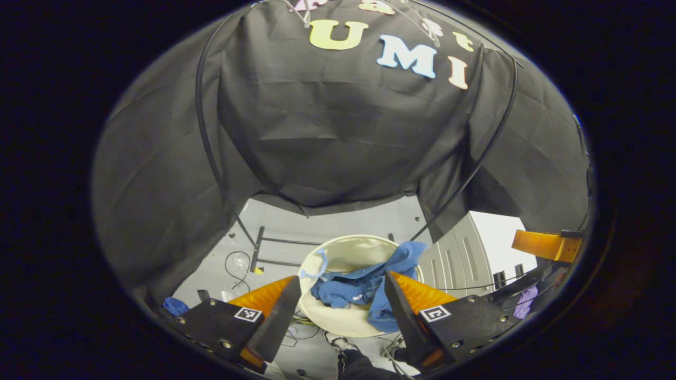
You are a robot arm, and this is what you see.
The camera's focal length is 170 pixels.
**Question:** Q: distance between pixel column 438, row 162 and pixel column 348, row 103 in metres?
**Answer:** 0.857 metres.

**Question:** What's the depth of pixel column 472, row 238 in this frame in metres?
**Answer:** 0.476 metres.

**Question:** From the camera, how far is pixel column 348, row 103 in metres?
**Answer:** 0.790 metres.

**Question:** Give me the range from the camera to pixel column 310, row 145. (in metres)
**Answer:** 0.924 metres.

